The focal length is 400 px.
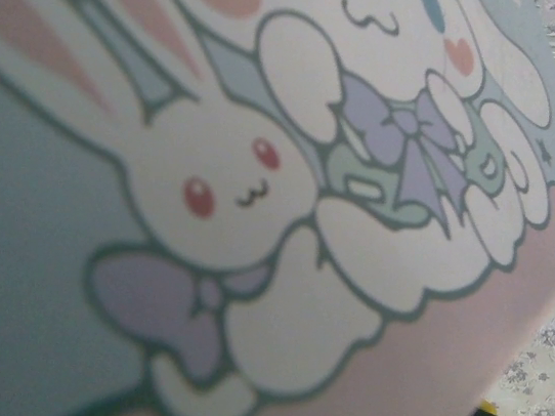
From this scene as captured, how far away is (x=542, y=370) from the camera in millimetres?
584

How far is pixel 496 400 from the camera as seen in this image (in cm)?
58.8

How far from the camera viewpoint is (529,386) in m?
0.583

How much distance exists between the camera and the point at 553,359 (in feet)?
1.917
